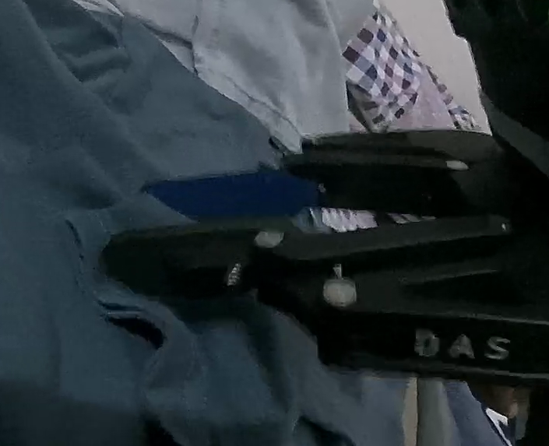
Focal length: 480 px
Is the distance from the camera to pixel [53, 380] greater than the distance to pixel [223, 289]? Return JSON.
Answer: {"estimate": false}
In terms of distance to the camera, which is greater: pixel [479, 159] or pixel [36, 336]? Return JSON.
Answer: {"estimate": "pixel [479, 159]"}
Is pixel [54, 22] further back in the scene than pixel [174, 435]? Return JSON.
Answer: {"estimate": true}
